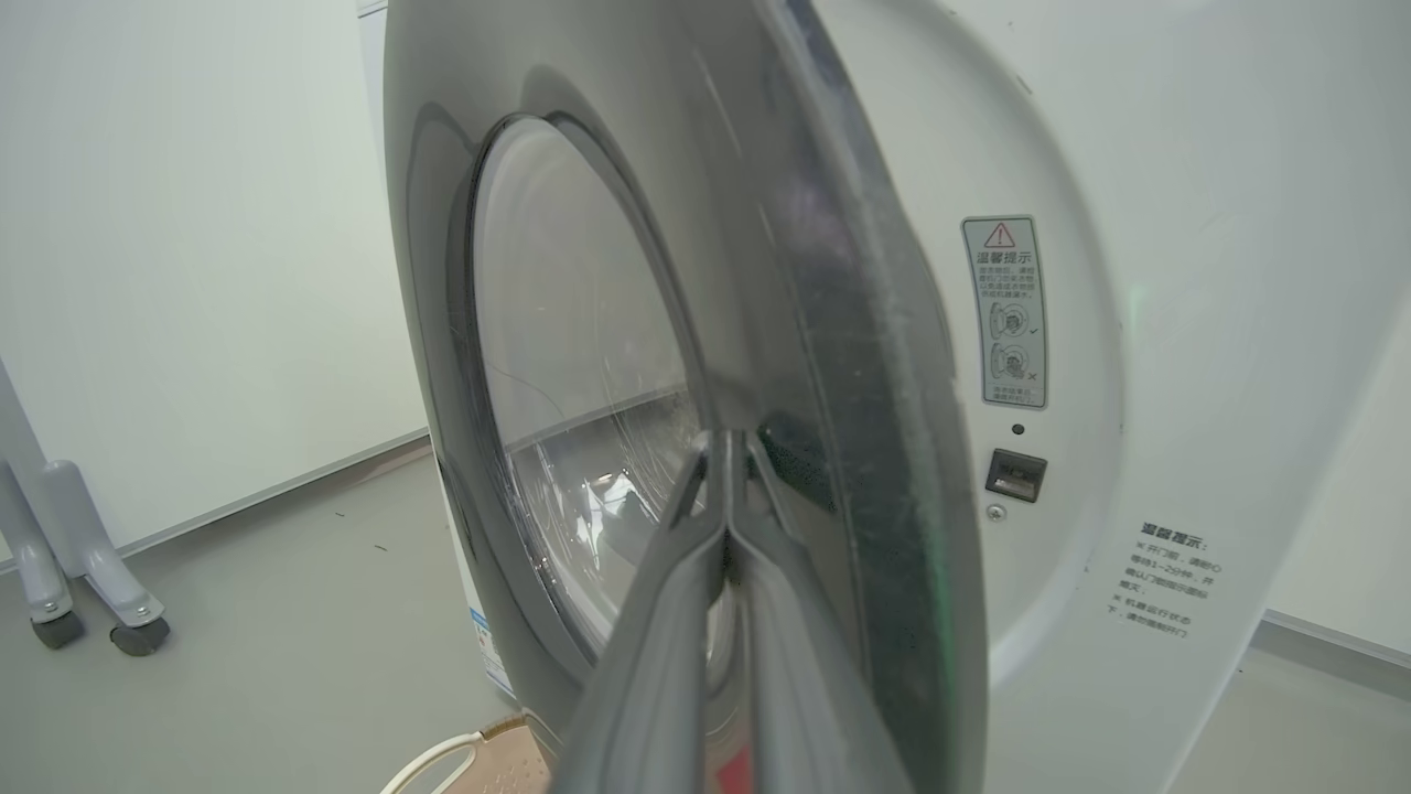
### What does the warning label at pixel (1001, 240) measure lengthwise?
About 76 millimetres.

### Tell me the distance from the viewpoint to the warning label at pixel (1001, 240).
Somewhere near 207 millimetres.

